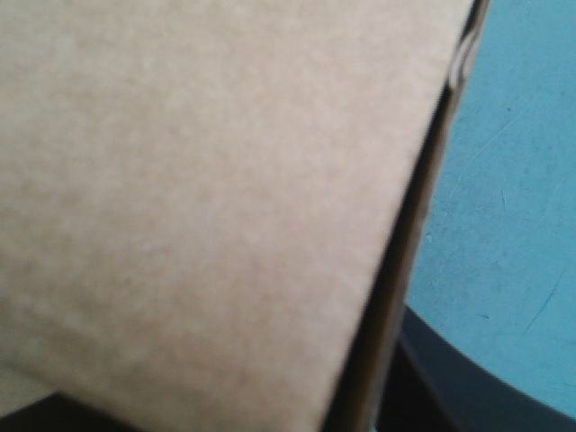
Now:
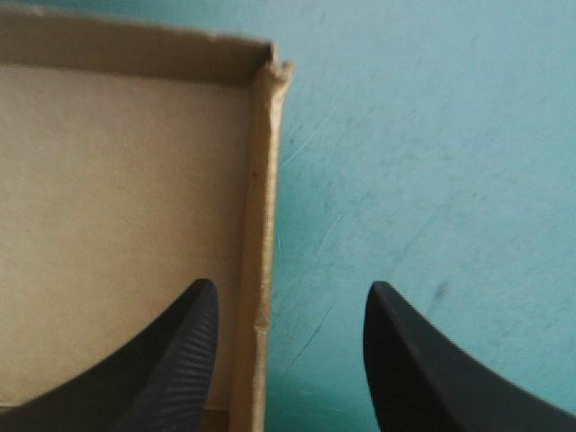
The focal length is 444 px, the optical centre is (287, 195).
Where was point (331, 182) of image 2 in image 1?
[551, 146]
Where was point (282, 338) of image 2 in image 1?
[514, 300]
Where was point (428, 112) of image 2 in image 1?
out of view
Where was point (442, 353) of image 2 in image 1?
on the gripper
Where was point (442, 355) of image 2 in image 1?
on the gripper
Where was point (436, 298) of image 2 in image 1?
out of view
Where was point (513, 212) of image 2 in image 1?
out of view
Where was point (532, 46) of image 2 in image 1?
out of view
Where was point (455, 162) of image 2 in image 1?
out of view
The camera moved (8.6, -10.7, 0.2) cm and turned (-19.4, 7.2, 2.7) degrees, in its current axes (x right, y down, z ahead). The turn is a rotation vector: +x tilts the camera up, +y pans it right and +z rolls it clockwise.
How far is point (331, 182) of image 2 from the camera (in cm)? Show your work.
Same point in image 1: (551, 146)
Lens distortion: small
Corrected for the turn = (551, 146) rotated by (19.4, -7.2, -2.7) degrees = (496, -22)
Parallax in y = -22 - 182 = -204 px
Pixels from centre = -22 - 195 = -217 px
Depth = (focal length * move down - pixels from centre * move ahead) / parallax = (444 * (-10.7) - (-217) * 0.2) / (-204) = (-4750.8 - (-43.4)) / (-204) = -4707.4 / (-204) = 23.1 cm
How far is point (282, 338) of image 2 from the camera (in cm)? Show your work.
Same point in image 1: (514, 300)
Lens distortion: small
Corrected for the turn = (514, 300) rotated by (19.4, -7.2, -2.7) degrees = (445, 137)
Parallax in y = 137 - 338 = -201 px
Pixels from centre = 137 - 195 = -58 px
Depth = (focal length * move down - pixels from centre * move ahead) / parallax = (444 * (-10.7) - (-58) * 0.2) / (-201) = (-4750.8 - (-11.6)) / (-201) = -4739.2 / (-201) = 23.6 cm
